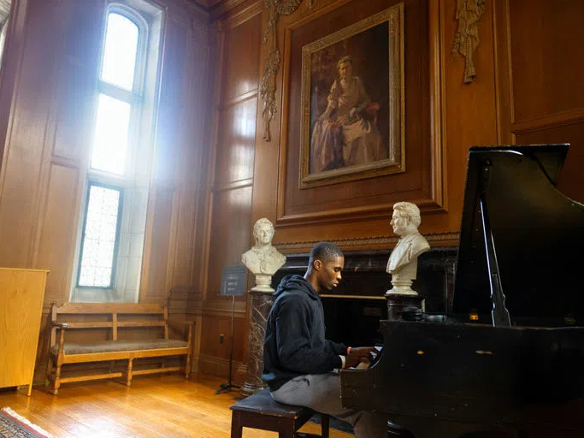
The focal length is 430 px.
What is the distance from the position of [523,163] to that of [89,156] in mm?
4743

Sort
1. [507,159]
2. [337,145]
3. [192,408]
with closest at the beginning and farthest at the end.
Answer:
[507,159] → [192,408] → [337,145]

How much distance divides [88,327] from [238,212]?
219cm

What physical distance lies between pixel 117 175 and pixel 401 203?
3918mm

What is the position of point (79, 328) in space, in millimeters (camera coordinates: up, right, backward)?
(-1202, -2338, -4771)

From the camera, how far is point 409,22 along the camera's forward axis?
4339mm

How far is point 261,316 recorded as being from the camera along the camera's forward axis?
4425mm

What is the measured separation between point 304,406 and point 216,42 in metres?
5.73

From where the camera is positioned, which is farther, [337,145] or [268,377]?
[337,145]

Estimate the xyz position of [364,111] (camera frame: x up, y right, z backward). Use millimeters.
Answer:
(1125, 762, -4545)

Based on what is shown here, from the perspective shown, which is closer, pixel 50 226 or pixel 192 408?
pixel 192 408

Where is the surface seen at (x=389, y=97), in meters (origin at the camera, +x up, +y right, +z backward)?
(1.22, 0.98, -4.35)

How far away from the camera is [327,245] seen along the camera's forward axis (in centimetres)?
233

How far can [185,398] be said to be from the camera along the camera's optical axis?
4.20 meters

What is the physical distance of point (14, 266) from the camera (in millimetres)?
4449

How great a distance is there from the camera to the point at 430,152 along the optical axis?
4.00 meters

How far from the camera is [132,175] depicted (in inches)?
232

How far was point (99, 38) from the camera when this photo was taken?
5.40 m

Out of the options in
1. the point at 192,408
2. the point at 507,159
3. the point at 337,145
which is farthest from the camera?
the point at 337,145

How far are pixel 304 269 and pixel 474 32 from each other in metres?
2.75

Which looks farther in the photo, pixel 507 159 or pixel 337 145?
pixel 337 145

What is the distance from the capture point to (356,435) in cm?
202

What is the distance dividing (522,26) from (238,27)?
3897mm
